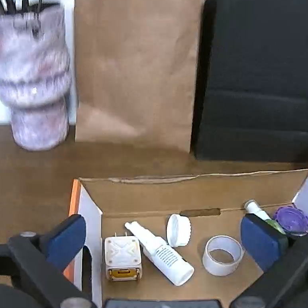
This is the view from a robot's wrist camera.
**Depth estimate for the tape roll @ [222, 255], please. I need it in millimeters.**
345 millimeters

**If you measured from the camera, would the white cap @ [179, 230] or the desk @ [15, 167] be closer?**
The white cap

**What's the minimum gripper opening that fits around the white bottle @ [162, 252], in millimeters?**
28 millimeters

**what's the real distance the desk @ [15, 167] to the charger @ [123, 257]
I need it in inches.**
10.5 inches

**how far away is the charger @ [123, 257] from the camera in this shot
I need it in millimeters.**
301 millimeters

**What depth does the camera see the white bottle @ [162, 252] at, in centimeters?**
31.7 centimeters

